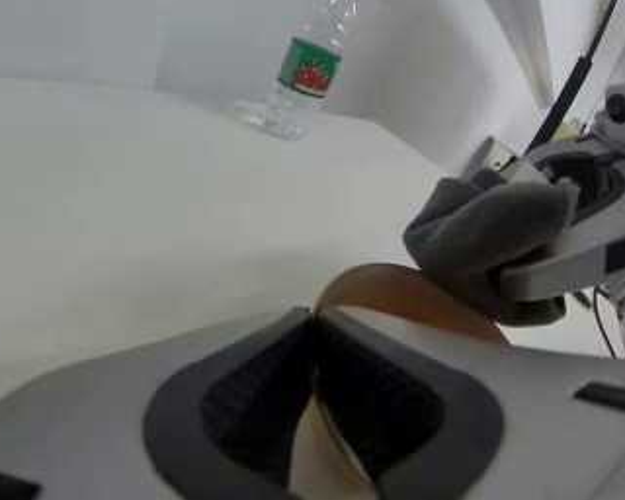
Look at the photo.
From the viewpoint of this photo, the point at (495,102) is 64.3 in away.
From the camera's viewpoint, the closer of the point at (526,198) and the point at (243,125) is the point at (526,198).
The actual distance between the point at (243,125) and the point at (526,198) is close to 11.8 in.
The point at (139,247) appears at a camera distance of 6.1 in.
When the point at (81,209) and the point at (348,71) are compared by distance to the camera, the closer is the point at (81,209).
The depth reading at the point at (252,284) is 7.0 in.
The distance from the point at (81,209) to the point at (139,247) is 1.8 in.
